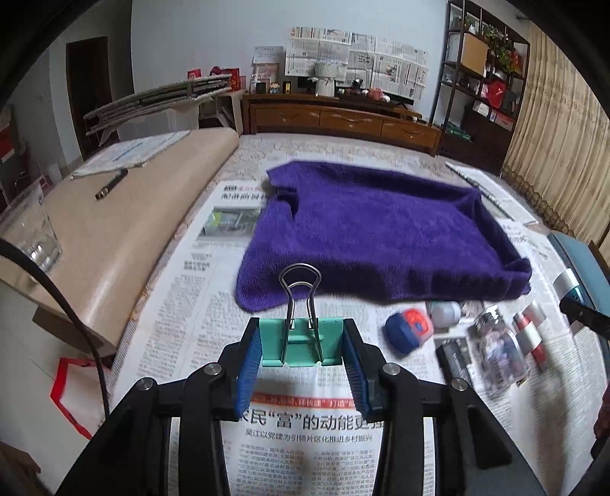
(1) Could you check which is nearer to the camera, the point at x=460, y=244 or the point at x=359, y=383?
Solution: the point at x=359, y=383
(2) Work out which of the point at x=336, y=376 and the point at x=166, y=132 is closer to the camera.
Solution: the point at x=336, y=376
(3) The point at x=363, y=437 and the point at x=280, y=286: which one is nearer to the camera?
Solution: the point at x=363, y=437
